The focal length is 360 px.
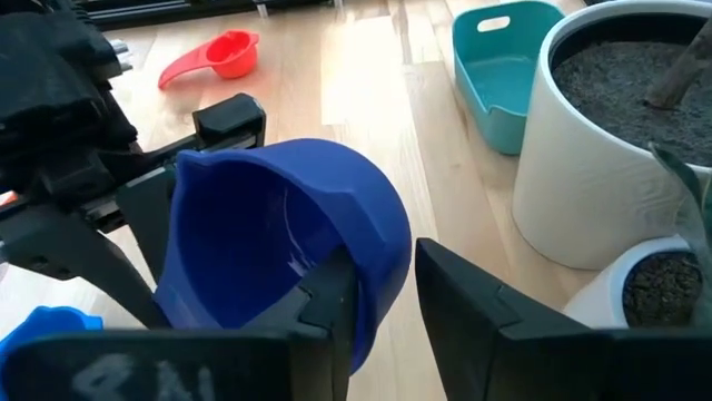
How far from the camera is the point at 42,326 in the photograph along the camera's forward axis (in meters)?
0.258

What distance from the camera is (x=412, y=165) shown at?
0.339m

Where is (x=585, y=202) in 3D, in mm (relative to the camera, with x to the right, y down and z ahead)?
(133, 1, 205)

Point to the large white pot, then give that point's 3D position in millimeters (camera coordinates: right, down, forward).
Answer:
[606,157], at (120, -20, 171)

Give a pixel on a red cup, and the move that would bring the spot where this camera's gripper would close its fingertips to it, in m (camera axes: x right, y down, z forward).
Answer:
[214, 58], offset (-0.180, -0.190, 0.327)

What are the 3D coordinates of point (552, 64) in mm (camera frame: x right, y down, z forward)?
(118, -81, 214)

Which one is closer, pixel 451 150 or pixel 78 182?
pixel 78 182

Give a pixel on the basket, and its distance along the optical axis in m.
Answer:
(501,71), 0.400 m

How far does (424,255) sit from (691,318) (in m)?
0.167

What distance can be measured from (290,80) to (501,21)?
0.249m

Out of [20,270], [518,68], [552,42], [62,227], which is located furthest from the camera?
[518,68]

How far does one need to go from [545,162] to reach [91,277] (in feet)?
0.800

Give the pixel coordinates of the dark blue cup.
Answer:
[284, 238]

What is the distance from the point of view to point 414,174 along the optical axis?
333 millimetres

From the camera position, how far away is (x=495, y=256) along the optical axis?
28.1 centimetres

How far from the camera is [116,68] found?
0.147 meters

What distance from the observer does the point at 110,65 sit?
144mm

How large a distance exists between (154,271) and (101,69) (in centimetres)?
9.0

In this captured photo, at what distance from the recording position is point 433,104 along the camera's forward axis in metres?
0.383

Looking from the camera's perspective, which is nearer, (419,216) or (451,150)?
(419,216)

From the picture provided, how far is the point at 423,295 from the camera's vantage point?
9.8 centimetres
